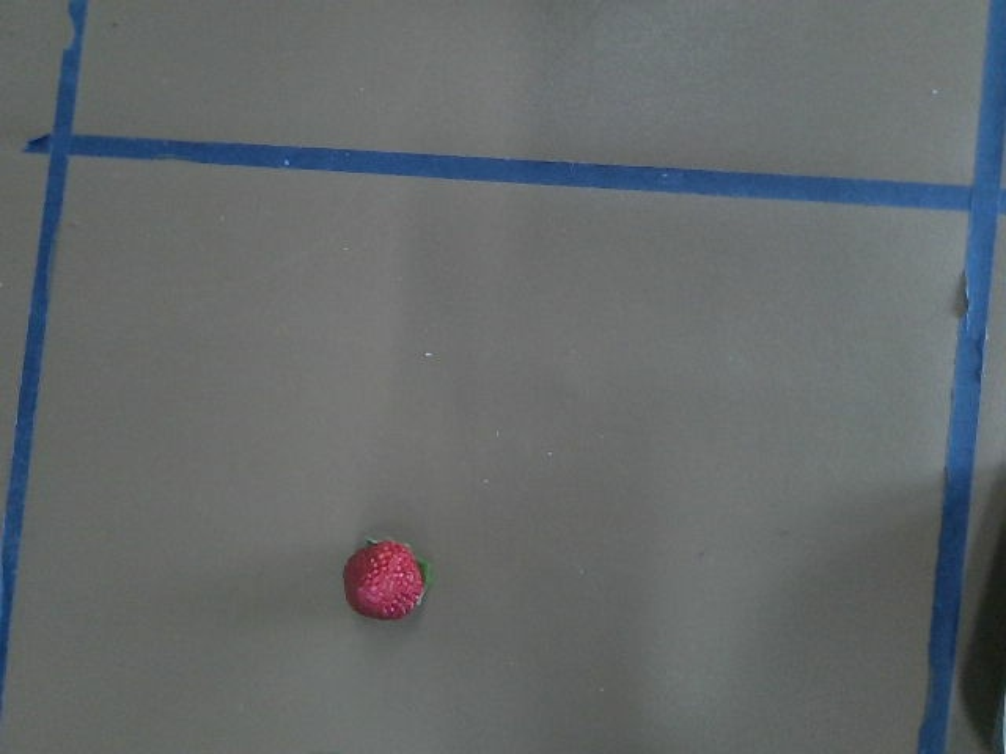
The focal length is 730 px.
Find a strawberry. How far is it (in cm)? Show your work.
Position in the image: (382, 574)
Edge pixels: (345, 579), (426, 579)
Size in the image = 426 - 345 = 81 px
Physical size: about 3.3 cm
Depth = focal length * physical size / size in the image = 730 * 3.3 / 81 = 29.7 cm
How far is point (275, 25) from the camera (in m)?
0.326
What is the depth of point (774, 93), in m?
0.294
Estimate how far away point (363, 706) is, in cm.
31.1
